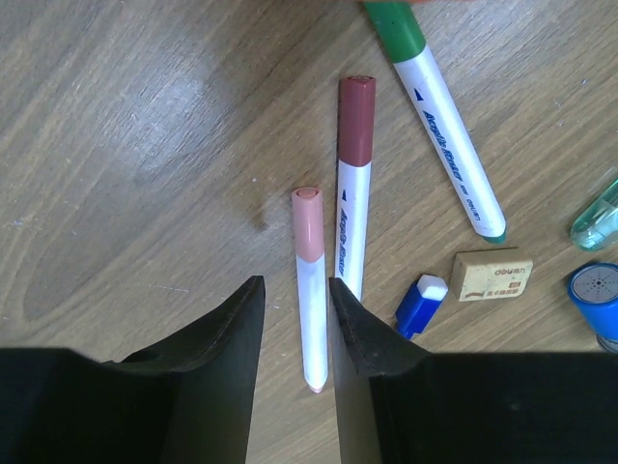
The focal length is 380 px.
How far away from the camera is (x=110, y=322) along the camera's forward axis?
0.187 metres

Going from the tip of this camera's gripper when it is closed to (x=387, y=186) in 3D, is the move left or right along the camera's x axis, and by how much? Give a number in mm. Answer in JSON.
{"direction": "right", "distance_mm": 39}

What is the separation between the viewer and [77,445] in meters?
0.038

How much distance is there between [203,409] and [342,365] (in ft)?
0.102

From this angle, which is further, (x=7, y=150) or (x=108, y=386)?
(x=7, y=150)

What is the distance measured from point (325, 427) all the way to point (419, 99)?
0.215 meters

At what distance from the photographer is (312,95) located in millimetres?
138

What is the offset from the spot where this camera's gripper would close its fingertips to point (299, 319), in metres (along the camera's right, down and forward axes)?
(0.000, 0.024, 0.049)

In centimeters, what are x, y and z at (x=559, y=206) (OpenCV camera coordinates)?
(11.5, -1.4, 17.4)

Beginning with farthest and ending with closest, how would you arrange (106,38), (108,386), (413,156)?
(413,156) > (106,38) > (108,386)

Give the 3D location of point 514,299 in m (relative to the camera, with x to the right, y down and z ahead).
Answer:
(0.110, 0.034, 0.204)

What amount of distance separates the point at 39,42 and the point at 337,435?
0.870 feet

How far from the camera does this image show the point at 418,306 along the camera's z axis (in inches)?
7.25

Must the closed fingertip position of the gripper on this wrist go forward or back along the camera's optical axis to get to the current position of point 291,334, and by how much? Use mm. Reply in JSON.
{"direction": "forward", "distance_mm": 54}

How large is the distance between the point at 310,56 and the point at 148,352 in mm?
107

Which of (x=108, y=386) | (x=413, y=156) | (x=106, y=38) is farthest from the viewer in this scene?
(x=413, y=156)

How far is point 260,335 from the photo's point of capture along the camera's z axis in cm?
13.8

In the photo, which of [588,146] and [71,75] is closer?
[71,75]

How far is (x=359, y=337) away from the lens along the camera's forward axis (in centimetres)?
8.5

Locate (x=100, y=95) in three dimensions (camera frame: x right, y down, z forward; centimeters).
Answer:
(-7.4, -5.0, 13.1)

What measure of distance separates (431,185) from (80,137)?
14.0 centimetres

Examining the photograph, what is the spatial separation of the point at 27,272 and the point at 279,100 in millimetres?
136

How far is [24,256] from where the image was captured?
0.533 feet

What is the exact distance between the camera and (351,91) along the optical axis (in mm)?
132

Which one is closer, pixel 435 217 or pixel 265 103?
pixel 265 103

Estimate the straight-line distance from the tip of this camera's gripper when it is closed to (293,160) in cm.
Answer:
4.9

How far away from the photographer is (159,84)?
0.430ft
